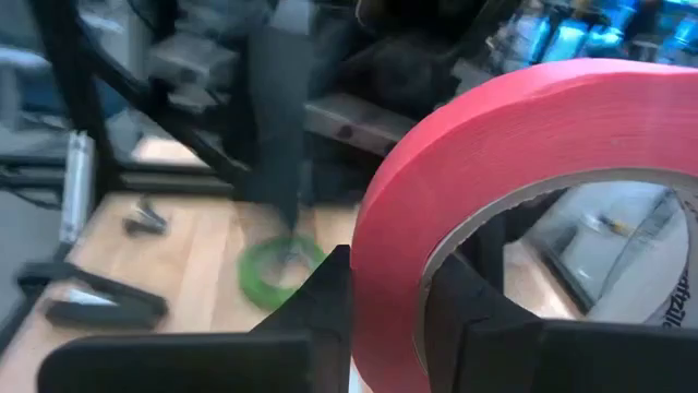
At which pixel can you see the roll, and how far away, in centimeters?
[524,164], 7.5 centimeters

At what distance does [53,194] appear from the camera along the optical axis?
0.551 metres

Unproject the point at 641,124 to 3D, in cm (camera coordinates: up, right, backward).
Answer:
(1.5, 5.9, -7.0)

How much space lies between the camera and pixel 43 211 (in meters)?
0.520

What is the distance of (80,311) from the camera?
38.2cm

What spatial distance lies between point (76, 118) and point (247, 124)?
0.496 meters

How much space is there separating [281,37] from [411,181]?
6.6cm

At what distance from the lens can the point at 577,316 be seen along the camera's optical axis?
0.525m

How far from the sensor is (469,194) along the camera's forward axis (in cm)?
7.9

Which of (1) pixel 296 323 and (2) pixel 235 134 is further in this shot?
(2) pixel 235 134

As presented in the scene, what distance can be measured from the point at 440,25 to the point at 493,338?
12.7cm

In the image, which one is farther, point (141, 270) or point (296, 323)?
point (141, 270)

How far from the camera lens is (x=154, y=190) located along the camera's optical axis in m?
0.581

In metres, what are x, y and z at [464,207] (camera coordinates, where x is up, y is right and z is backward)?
(-0.002, 0.027, -0.080)

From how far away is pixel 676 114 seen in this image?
68 millimetres

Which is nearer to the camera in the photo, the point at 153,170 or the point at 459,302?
the point at 459,302

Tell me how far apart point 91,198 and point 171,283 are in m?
0.201

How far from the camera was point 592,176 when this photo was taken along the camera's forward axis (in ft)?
0.245
